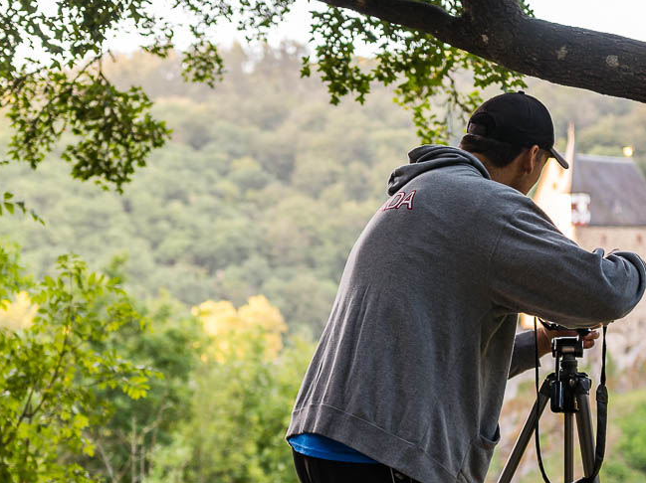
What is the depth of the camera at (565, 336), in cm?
265.4
